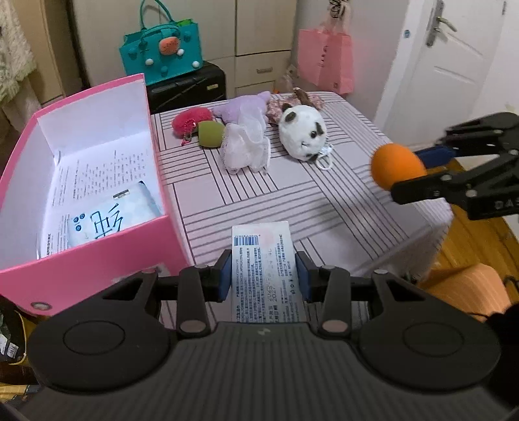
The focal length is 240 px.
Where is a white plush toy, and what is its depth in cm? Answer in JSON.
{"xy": [303, 137], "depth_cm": 31.1}
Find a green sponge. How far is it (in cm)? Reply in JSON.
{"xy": [211, 134], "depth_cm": 33.5}
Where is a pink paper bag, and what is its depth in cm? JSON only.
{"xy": [327, 63], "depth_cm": 89.3}
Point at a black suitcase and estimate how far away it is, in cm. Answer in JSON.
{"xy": [188, 85], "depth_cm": 82.3}
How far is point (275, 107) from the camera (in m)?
0.390
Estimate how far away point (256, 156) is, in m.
0.302
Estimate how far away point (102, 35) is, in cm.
63.1
